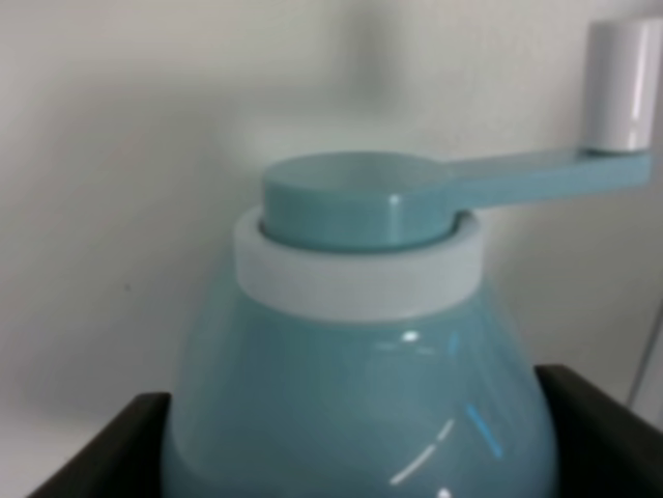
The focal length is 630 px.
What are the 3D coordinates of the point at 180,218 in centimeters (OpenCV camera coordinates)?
(-3.6, -0.6, 15.2)

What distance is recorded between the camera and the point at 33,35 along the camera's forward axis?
0.14 metres

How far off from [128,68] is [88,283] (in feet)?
0.17

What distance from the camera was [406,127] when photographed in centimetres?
14.6

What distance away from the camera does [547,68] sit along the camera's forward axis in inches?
5.63

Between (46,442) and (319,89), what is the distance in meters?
0.12

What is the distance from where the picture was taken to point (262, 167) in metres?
0.15

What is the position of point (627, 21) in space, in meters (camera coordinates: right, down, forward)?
(0.064, -0.048, 0.136)

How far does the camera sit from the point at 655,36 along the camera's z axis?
136 millimetres

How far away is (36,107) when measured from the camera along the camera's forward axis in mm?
144

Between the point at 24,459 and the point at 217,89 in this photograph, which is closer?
the point at 217,89

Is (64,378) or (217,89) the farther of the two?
(64,378)

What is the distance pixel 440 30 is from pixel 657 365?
101 millimetres

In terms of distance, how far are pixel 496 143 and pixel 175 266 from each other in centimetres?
8.3

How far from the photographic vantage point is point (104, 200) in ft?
0.49

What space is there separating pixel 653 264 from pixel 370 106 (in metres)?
0.08

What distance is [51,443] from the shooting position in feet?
0.56

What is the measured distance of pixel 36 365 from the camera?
0.16m

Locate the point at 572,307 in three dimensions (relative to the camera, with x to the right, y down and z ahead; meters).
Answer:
(0.061, 0.016, 0.160)

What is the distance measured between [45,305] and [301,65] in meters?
0.09

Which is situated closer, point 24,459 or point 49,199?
point 49,199
